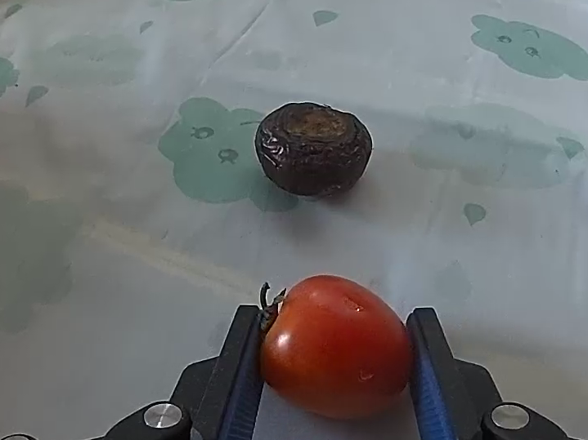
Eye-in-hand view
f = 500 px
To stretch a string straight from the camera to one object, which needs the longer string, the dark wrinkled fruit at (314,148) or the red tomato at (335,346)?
The dark wrinkled fruit.
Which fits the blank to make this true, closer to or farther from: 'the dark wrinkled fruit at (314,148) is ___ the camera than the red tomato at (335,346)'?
Farther from.
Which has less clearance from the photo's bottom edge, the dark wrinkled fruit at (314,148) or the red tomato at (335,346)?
The red tomato.
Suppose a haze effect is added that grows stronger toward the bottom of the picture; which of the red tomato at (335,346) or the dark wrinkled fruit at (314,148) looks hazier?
The red tomato.
